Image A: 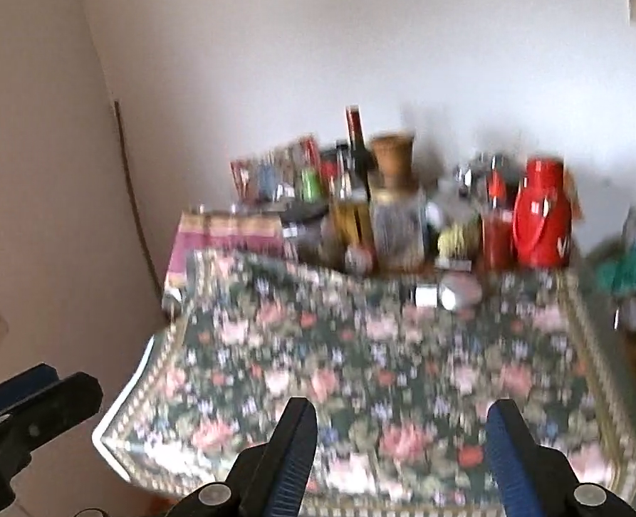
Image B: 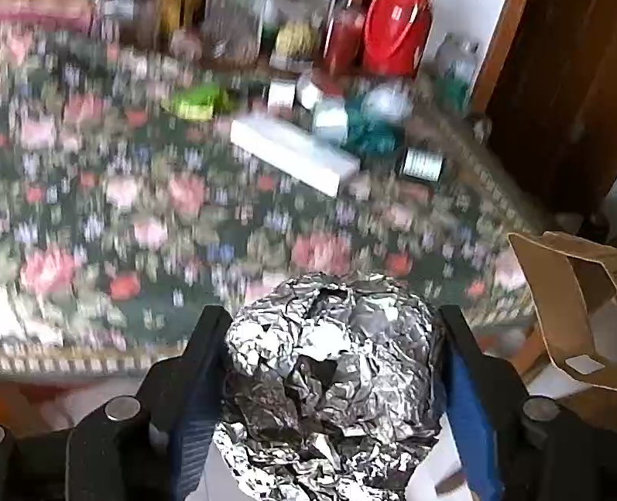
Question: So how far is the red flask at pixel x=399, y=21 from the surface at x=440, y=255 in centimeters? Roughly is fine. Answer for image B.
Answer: Straight line: 40 centimeters.

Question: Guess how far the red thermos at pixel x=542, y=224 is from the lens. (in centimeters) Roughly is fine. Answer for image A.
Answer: The depth is 64 centimeters.

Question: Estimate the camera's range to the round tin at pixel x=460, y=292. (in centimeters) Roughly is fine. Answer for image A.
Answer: It's about 65 centimeters away.

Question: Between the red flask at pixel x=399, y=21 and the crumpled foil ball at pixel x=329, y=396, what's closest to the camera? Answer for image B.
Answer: The crumpled foil ball is in front.

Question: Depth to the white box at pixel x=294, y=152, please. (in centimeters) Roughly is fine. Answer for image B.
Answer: Maybe 53 centimeters.

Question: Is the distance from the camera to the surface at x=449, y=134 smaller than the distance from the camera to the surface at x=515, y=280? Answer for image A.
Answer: no

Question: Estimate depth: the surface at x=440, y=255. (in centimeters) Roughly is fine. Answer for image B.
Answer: About 48 centimeters from the camera.

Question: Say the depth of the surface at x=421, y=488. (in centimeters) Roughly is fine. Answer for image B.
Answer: Somewhere near 99 centimeters.

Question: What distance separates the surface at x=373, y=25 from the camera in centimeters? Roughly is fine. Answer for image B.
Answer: About 69 centimeters.

